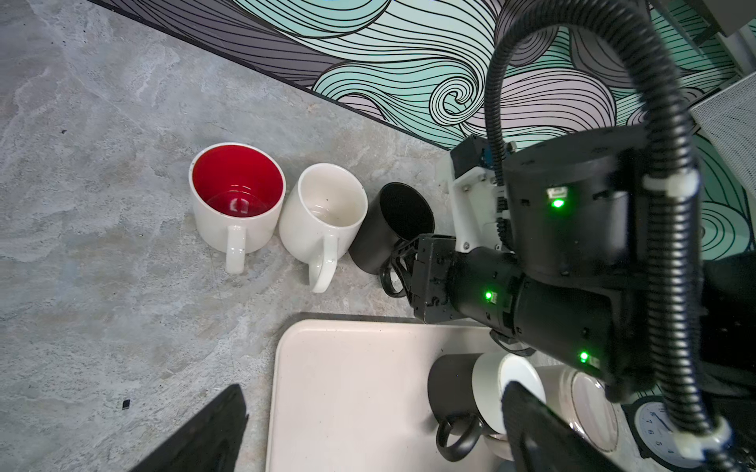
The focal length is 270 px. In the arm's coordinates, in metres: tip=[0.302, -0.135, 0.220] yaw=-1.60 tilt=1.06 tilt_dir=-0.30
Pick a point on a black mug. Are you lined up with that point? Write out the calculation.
Black mug: pixel (405, 210)
Spot straight below the gripper: (277, 407)
Gap right in the image: about 0.120 m
Gap up in the image: about 0.211 m
Image right, in the arm's axes = (cos(yaw), sin(yaw)) = (cos(-1.60), sin(-1.60)) = (-0.029, -1.000)
Image up, in the arm's axes = (-sin(yaw), cos(yaw)) = (1.000, -0.029)
Move = gap right * image right + gap up * image up = 0.120 * (-0.029, -1.000) + 0.211 * (1.000, -0.029) = (0.208, -0.126) m
New position = tip + move = (0.302, -0.135) + (0.208, -0.126) = (0.510, -0.261) m
Distance to move = sqrt(0.208^2 + (-0.126)^2) = 0.243 m
Lined up (within 0.02 m)? 0.243 >= 0.02, so no
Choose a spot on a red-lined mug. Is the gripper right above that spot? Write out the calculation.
Red-lined mug: pixel (237, 182)
Spot straight below the gripper: (277, 407)
Gap right in the image: about -0.084 m
Gap up in the image: about 0.208 m
Image right, in the arm's axes = (cos(yaw), sin(yaw)) = (cos(-1.60), sin(-1.60)) = (-0.029, -1.000)
Image up, in the arm's axes = (-sin(yaw), cos(yaw)) = (1.000, -0.029)
Move = gap right * image right + gap up * image up = -0.084 * (-0.029, -1.000) + 0.208 * (1.000, -0.029) = (0.210, 0.078) m
New position = tip + move = (0.302, -0.135) + (0.210, 0.078) = (0.512, -0.057) m
Distance to move = sqrt(0.210^2 + 0.078^2) = 0.224 m
Lined up (within 0.02 m)? 0.224 >= 0.02, so no
